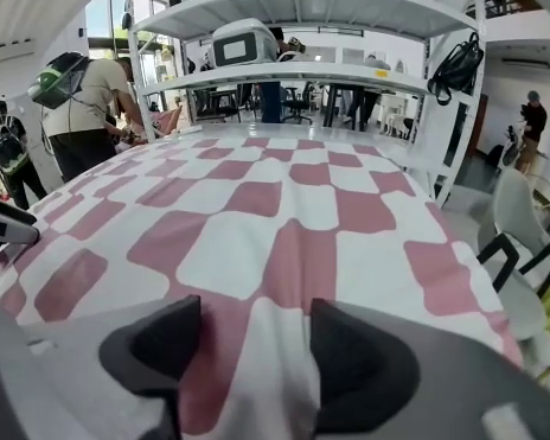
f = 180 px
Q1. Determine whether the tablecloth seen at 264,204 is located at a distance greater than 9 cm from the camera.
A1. yes

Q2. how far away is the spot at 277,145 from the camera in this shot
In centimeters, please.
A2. ~40.6 cm

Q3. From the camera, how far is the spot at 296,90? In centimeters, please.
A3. ~359.3 cm

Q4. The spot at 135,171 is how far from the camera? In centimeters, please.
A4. ~30.9 cm

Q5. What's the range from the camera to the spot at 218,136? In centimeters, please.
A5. ~104.4 cm

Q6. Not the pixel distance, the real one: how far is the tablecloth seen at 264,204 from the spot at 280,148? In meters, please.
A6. ~0.225 m

